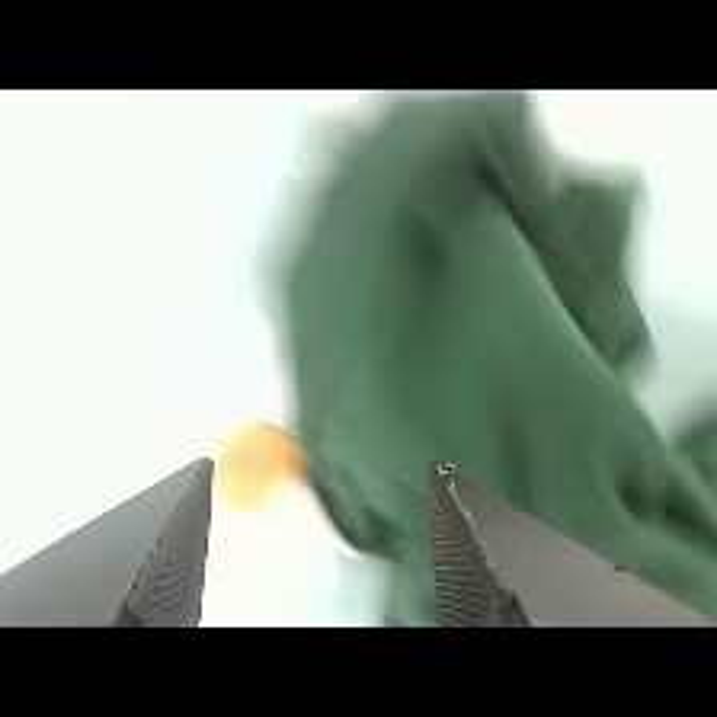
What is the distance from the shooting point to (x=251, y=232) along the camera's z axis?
28.4 centimetres

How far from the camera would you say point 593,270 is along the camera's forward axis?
33.8 centimetres

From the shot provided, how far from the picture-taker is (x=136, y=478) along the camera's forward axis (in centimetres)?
28.6

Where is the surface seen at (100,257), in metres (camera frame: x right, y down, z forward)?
(-0.081, -0.039, 0.266)

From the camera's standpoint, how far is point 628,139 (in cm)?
33.1

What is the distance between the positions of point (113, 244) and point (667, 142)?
0.24 meters

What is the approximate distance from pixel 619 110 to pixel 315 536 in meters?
0.22

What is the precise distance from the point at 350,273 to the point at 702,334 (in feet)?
0.61

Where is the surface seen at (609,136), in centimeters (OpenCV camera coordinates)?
(11.7, -10.0, 32.7)

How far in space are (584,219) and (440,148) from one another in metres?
0.08

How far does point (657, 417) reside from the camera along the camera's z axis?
1.217ft

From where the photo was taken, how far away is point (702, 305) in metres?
0.37

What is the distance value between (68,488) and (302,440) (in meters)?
0.09

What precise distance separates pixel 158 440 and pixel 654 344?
0.23 metres

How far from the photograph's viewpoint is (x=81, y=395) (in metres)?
0.27

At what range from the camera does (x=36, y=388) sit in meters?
0.27

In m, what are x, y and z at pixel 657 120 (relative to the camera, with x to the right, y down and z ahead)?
(0.141, -0.109, 0.334)

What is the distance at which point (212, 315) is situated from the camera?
0.29 m
